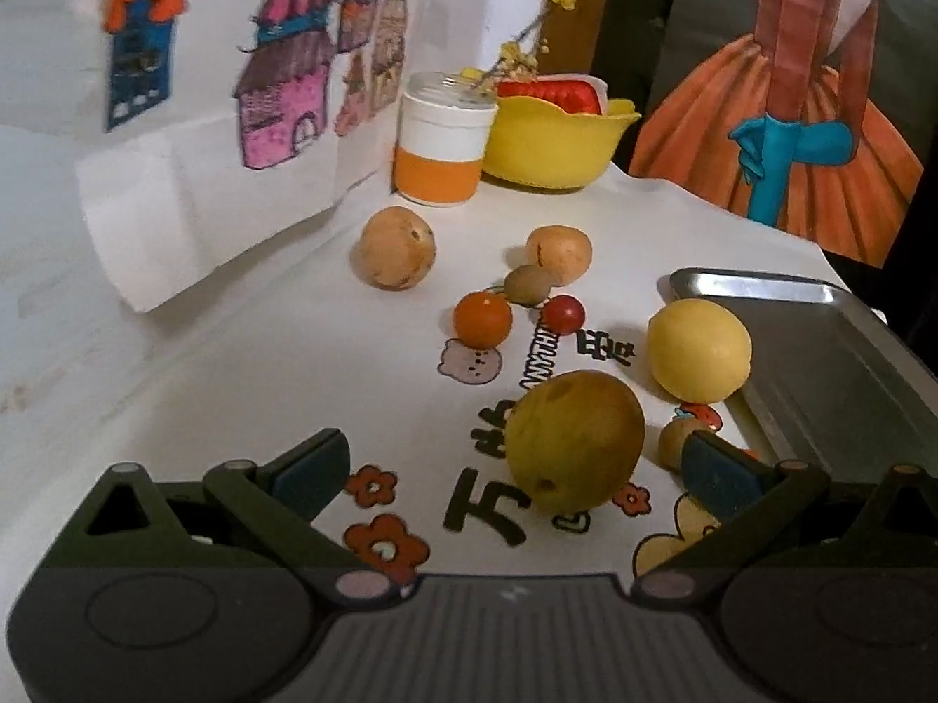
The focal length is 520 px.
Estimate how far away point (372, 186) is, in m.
0.42
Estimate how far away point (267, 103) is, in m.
0.23
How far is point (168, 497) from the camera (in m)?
0.08
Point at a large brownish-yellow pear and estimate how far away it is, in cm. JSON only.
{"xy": [577, 443], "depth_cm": 17.5}
